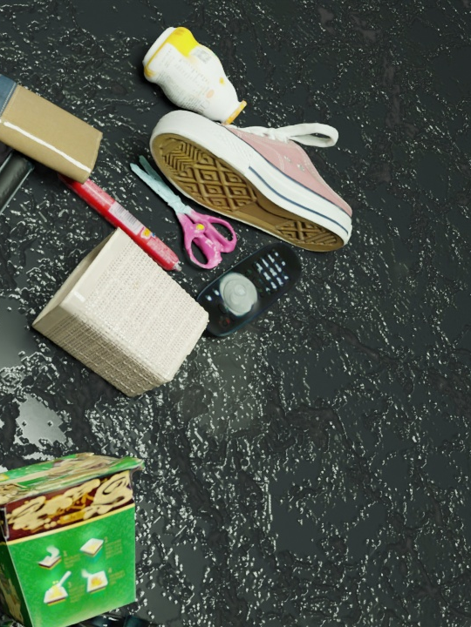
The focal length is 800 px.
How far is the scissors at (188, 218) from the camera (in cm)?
78.5
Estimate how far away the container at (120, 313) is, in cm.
67.8
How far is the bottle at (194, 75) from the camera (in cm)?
80.4
